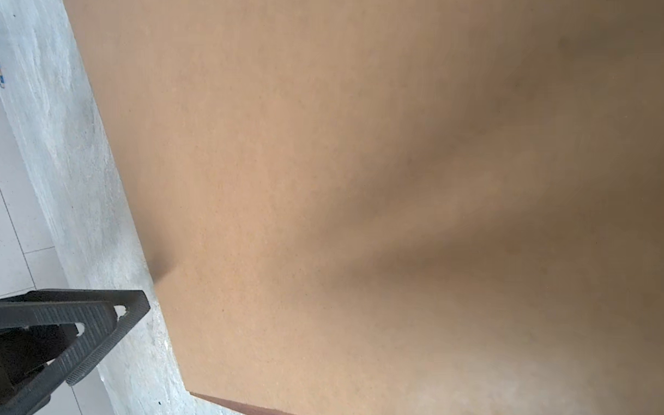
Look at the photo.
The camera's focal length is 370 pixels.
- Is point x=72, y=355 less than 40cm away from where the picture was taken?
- Yes.
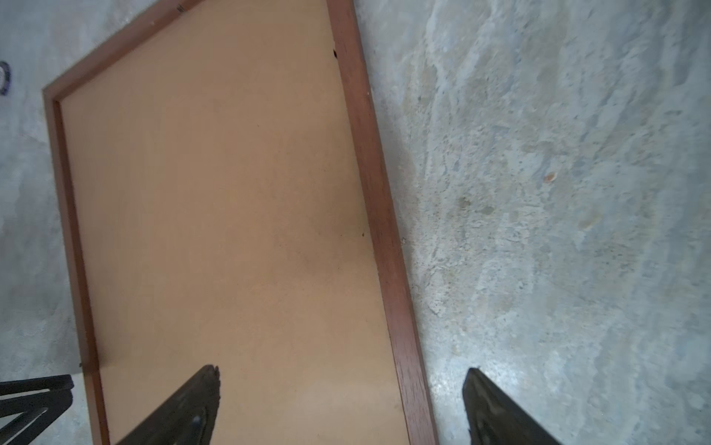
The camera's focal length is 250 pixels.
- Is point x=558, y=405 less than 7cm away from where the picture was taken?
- No.
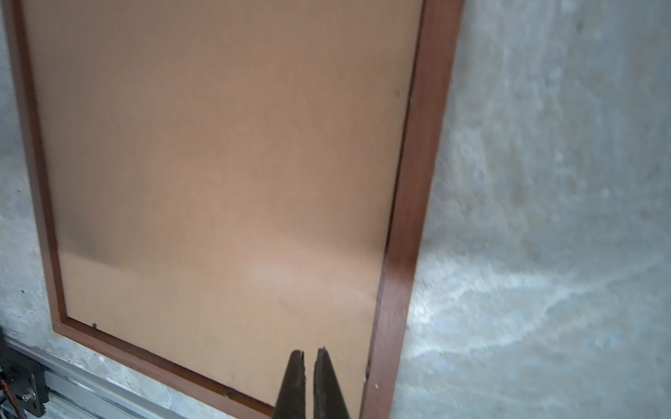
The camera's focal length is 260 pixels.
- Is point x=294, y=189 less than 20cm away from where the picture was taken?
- Yes.
